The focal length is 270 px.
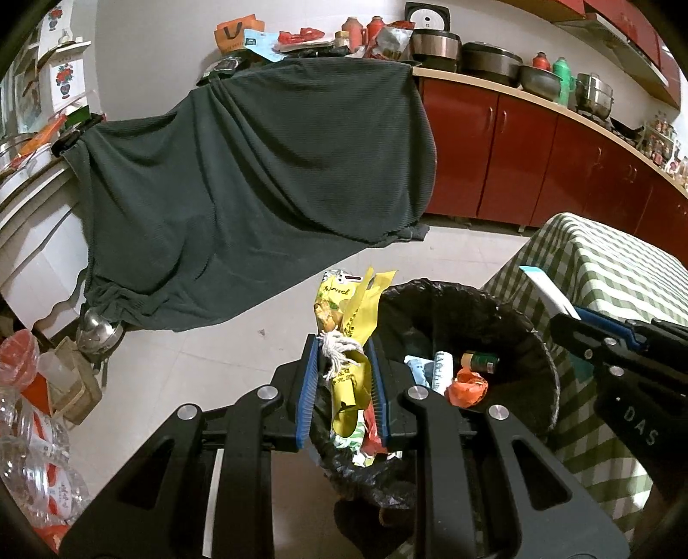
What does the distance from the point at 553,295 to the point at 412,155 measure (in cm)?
107.9

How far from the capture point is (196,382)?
0.706 m

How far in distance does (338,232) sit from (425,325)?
967 millimetres

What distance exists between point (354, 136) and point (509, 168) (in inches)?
29.12

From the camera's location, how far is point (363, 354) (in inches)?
4.13

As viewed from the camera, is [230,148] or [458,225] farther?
[458,225]

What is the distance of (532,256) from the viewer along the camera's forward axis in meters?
0.377

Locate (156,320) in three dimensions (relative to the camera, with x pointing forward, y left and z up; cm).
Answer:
(87.6, 77.0, -17.1)

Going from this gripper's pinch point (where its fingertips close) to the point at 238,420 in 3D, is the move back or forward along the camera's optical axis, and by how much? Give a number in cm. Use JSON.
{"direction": "back", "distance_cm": 6.9}

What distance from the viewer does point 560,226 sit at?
0.301 meters

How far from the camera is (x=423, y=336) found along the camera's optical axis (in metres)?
0.297

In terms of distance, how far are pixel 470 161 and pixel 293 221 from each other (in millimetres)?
880

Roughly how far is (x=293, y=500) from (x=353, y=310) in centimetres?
65.1

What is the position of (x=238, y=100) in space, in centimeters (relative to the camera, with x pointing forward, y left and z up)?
(91.9, 47.7, 79.2)

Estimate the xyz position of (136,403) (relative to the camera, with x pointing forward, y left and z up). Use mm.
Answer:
(613, 708, -426)

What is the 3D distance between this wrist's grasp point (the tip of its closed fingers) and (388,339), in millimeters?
165

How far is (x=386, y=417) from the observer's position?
0.068m

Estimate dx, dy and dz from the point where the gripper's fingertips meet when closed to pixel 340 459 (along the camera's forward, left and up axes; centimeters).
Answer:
(1.3, 0.3, -8.3)

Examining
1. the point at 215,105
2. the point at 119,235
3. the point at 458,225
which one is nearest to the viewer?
the point at 119,235

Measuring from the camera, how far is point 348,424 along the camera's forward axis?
0.315ft

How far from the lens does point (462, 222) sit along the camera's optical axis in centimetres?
132.1

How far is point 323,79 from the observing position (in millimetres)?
860

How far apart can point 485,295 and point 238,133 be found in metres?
1.176

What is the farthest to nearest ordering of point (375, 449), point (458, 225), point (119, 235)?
1. point (458, 225)
2. point (119, 235)
3. point (375, 449)

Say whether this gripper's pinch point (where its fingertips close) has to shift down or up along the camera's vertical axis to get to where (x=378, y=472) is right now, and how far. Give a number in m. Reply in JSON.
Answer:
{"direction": "down", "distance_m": 0.088}

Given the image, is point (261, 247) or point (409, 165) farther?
point (261, 247)
